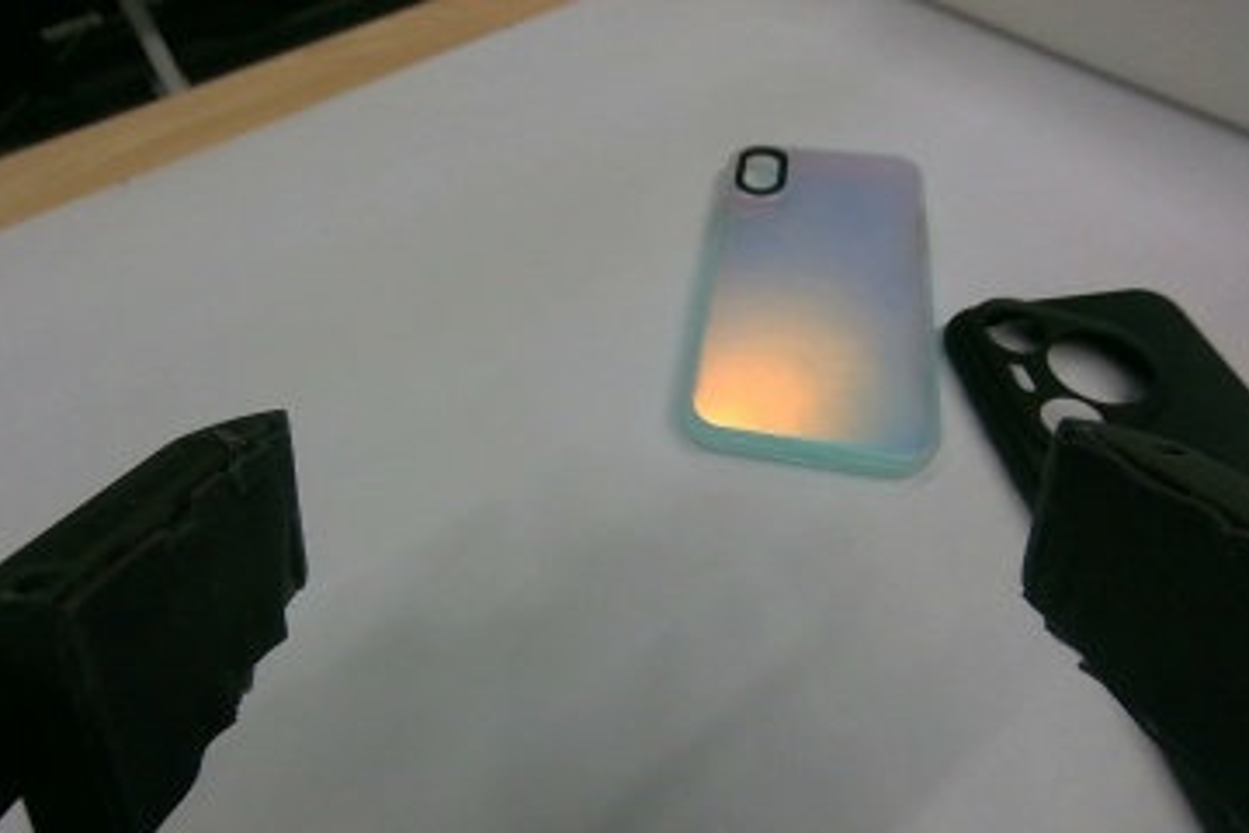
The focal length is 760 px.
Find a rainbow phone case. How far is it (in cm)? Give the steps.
Position in the image: (810, 352)
Endpoints: (699, 291), (933, 322)
Apparent size = sqrt((933 - 699)^2 + (322 - 291)^2) = 236 px
Actual size: about 7.9 cm
Depth = focal length * actual size / apparent size = 760 * 7.9 / 236 = 25.4 cm
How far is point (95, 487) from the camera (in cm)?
22.5
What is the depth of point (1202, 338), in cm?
23.3
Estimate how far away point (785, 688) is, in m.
0.183
